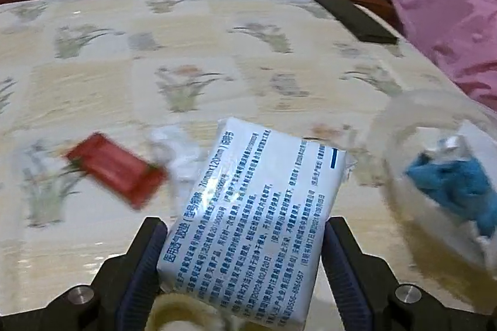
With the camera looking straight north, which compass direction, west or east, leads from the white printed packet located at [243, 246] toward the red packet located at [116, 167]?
West
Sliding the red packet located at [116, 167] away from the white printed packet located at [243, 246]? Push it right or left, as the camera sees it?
Left
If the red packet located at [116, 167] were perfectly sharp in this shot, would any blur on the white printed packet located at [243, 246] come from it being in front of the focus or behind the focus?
In front of the focus
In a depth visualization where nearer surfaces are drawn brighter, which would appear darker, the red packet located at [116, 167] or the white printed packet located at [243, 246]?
The red packet
